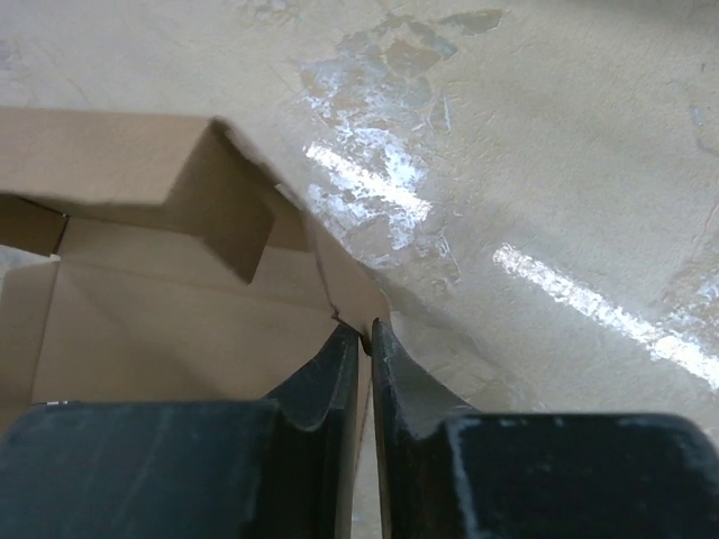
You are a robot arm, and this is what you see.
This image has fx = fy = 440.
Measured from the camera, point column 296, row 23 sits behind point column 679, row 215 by 0.069 m.
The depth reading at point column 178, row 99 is 0.287 m.
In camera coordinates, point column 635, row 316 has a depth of 0.198 m.
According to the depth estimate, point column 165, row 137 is 0.112 m from the camera.
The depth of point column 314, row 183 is 0.252 m.
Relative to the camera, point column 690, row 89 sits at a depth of 0.201 m.
